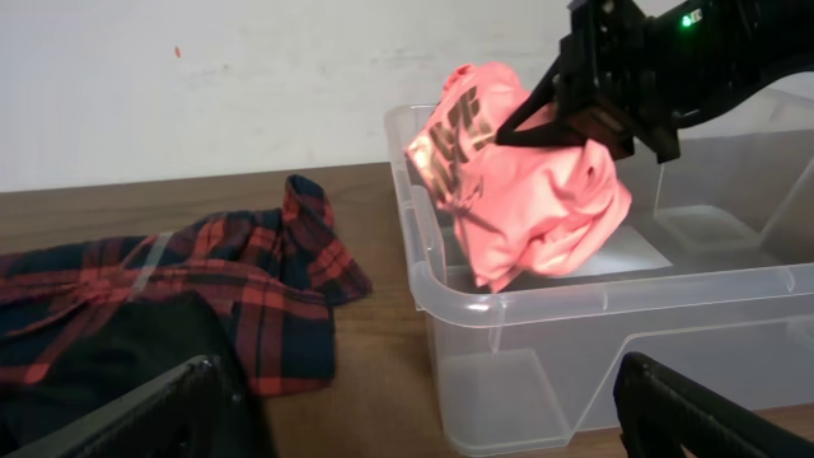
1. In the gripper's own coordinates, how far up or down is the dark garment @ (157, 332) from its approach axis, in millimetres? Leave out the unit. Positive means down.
95
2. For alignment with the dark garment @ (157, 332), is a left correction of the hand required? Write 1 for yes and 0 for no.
1
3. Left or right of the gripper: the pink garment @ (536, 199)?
right
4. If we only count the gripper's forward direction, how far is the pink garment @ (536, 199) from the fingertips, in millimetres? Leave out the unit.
167
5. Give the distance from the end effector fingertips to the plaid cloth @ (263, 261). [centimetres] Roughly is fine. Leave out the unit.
27
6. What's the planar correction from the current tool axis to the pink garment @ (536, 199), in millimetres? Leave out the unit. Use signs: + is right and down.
(78, 23)
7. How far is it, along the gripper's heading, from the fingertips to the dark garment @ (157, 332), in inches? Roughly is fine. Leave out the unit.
5
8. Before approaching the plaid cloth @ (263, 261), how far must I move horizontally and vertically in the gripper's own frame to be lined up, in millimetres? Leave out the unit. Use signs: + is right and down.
(-119, 98)
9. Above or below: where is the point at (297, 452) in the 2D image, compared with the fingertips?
below
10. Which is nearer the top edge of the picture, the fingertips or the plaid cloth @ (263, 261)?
the plaid cloth @ (263, 261)
